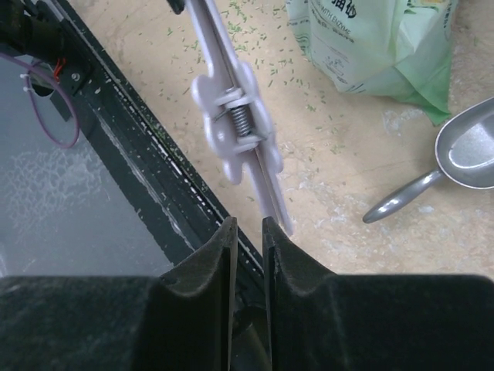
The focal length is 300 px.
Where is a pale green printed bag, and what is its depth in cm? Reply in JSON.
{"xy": [387, 48], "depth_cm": 19.1}
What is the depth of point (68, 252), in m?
0.585
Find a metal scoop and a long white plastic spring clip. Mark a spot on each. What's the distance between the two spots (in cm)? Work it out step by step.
Metal scoop: pixel (465, 138), depth ~ 33.1 cm
Long white plastic spring clip: pixel (239, 127), depth ~ 12.4 cm
Gap in the image plane ~ 24.3 cm
Depth gap = 33.1 - 12.4 = 20.7 cm
Straight-line distance = sqrt(gap in the image plane**2 + depth gap**2) = sqrt(24.3**2 + 20.7**2) = 31.9 cm
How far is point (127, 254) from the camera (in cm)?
52.7
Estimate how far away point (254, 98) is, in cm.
11.7
